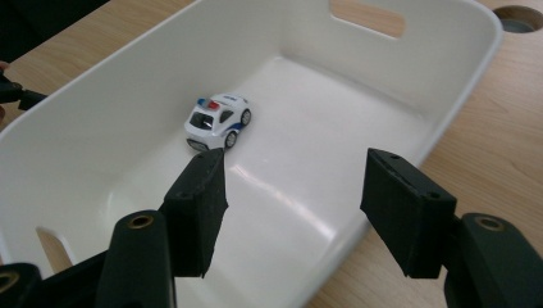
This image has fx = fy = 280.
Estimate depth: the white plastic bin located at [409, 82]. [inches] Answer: about 9 inches
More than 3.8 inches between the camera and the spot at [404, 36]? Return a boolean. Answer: true
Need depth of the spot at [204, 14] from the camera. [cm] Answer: about 23 centimeters
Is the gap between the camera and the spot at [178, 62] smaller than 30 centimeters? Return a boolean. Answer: true
